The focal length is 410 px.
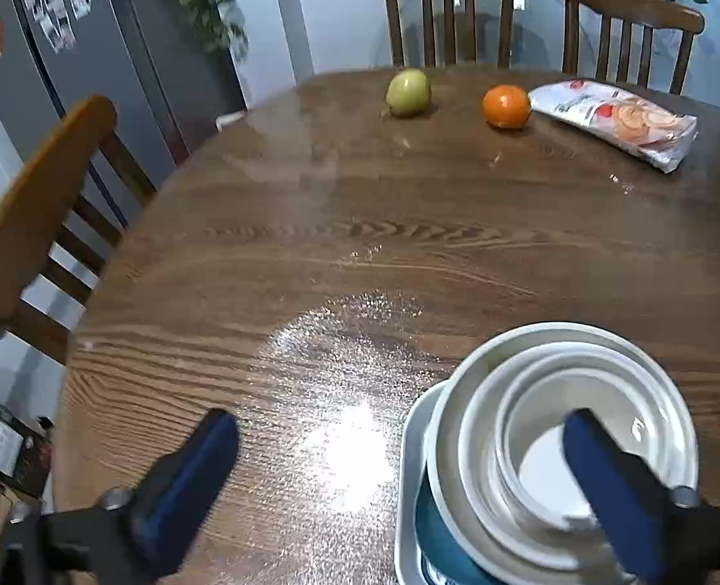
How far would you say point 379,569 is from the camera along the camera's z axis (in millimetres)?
197

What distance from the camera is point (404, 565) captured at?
6.92 inches

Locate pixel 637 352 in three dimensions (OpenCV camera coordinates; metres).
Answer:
(0.145, 0.032, 0.174)

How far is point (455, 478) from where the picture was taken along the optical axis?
162mm

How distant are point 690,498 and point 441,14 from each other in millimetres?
1380

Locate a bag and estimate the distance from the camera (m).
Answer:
[615, 123], 0.380 m

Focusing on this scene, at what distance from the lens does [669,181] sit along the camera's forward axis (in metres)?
0.36

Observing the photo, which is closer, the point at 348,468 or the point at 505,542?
the point at 505,542

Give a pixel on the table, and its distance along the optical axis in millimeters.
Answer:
(470, 251), 336 millimeters

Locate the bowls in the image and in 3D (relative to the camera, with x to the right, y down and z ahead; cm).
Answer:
[562, 389], at (9.9, 4.8, 17.7)

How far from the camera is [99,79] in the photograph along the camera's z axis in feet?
2.93

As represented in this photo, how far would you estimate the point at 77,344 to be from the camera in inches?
13.68

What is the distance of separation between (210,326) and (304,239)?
0.12 metres

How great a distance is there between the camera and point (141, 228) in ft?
1.47

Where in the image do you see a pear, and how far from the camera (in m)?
(408, 93), 0.465 m

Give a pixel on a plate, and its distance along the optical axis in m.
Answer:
(419, 582), 0.174 m

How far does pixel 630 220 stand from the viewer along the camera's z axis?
13.08 inches

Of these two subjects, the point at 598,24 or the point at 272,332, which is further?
the point at 598,24

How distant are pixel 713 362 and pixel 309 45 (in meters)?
1.58

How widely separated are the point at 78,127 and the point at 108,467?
0.49 m

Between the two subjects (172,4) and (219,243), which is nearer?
(219,243)

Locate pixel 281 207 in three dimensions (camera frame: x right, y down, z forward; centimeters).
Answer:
(-8.4, -8.9, 41.6)
